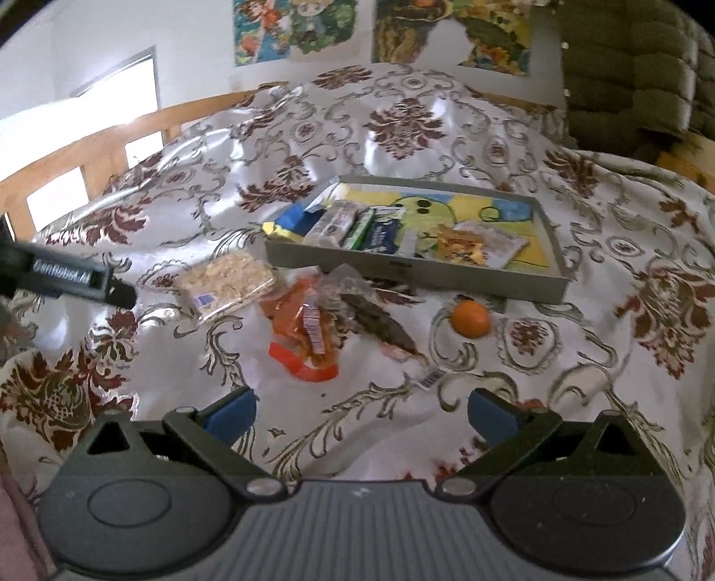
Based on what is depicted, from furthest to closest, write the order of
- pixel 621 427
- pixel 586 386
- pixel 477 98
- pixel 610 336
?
1. pixel 477 98
2. pixel 610 336
3. pixel 586 386
4. pixel 621 427

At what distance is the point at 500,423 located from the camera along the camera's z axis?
0.10 meters

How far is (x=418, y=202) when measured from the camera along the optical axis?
1.692ft

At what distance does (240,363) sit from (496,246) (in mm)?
326

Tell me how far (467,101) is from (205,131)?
0.61m

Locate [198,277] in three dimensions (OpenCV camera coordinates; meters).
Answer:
(-0.172, -0.034, 0.317)

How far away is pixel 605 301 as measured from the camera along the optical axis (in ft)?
0.99

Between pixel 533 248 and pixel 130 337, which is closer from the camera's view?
pixel 130 337

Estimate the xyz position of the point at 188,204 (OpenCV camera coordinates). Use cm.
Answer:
(-26.1, -15.8, 43.2)

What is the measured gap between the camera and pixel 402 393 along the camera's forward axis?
0.24m

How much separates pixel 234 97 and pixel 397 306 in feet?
2.97

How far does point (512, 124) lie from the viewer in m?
0.57

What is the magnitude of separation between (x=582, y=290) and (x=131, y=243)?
1.850 feet

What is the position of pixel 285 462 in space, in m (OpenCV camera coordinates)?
(-0.053, 0.103, 0.205)

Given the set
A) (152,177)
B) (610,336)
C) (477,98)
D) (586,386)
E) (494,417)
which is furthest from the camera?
(477,98)

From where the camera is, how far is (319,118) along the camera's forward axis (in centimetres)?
62.1

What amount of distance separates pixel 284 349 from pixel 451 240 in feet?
0.81

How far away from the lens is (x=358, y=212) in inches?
17.98

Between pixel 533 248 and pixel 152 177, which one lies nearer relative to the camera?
pixel 533 248

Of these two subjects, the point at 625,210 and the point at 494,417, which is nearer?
the point at 494,417

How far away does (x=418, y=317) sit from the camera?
301 mm

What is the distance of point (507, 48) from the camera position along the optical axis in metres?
0.74

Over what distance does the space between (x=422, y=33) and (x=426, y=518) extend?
47.78 inches
